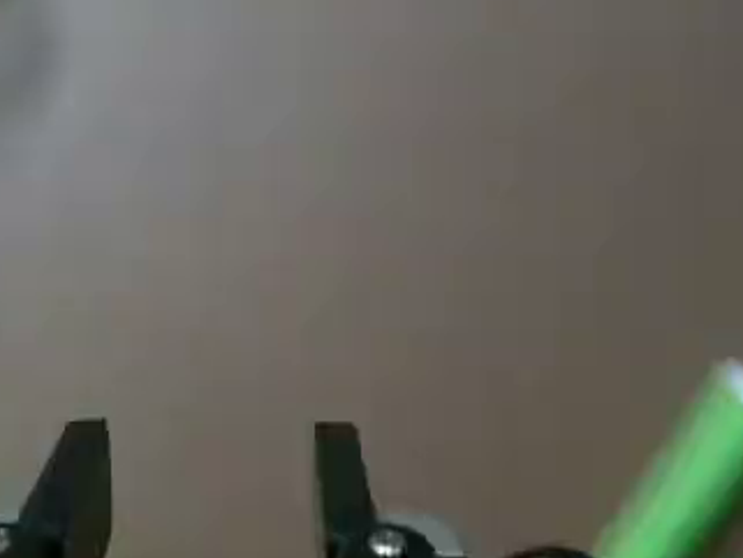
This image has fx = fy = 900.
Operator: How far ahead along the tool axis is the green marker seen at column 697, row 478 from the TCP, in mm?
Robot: 126 millimeters
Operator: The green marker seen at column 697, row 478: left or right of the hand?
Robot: Right
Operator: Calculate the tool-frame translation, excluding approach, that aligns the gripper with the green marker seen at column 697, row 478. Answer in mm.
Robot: 149 millimeters right and 67 millimeters down
